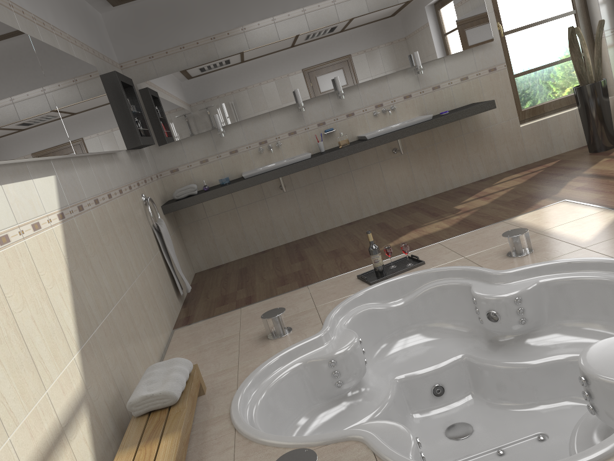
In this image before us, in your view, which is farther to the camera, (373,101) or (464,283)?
(373,101)

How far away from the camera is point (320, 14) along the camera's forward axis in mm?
5278

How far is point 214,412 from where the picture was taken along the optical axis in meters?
2.49

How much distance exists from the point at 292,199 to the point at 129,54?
2060mm

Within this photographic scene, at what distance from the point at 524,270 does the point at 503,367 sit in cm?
52

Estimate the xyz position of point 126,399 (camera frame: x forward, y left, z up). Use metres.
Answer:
(2.61, 0.86, -0.80)

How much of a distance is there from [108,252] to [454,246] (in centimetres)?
225

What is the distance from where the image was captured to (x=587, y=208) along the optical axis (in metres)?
3.69

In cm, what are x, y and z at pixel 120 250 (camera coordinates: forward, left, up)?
(329, 112, -12)

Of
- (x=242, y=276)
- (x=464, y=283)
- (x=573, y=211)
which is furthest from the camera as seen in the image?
(x=242, y=276)

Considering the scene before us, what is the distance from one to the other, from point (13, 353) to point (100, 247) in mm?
1227

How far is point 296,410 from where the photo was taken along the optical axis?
111 inches

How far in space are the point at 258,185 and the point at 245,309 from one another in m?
1.92

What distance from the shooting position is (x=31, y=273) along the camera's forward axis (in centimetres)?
207

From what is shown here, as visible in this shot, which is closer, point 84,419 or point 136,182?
point 84,419

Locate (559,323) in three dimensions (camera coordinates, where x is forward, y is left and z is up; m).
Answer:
(2.94, -1.35, -0.50)

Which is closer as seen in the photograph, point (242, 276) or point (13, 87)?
point (13, 87)

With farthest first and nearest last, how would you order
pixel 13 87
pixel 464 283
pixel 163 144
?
pixel 163 144 > pixel 464 283 > pixel 13 87

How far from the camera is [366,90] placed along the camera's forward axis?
5.44 metres

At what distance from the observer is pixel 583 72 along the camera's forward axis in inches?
204

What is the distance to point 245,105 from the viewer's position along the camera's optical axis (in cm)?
527

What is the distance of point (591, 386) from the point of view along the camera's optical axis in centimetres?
201

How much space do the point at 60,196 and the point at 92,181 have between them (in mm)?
580
